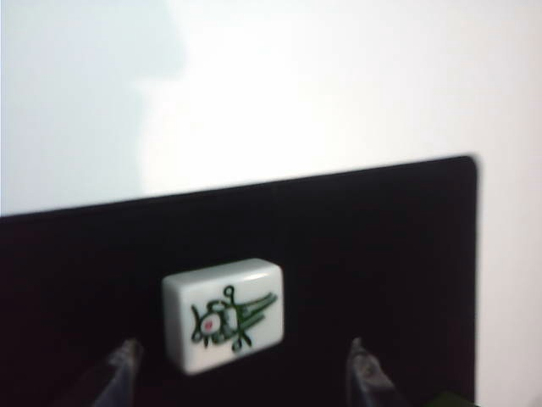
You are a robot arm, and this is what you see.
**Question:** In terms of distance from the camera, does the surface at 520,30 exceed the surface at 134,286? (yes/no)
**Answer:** Yes.

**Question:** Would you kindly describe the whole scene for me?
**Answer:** A white mahjong tile with a green and red design rests on a flat black surface with a rounded corner. Behind and beside the black surface is a bright, whitish background. Two blurry gripper tips are visible along the bottom edge, with a bit of green near the lower right.

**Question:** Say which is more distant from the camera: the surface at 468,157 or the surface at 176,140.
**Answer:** The surface at 468,157 is further.

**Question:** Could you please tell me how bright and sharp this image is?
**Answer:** The pale background is very bright and washed out, and the picture is a little soft, with the gripper tips at the bottom blurred.

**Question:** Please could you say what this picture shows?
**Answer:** It shows a single white mahjong tile with a green and red design on a black surface, seen from above a gripper's blurry tips.

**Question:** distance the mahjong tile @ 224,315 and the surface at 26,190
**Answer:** It's about 7.9 cm.

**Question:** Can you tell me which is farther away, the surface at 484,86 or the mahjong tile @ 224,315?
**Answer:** The surface at 484,86 is deeper.

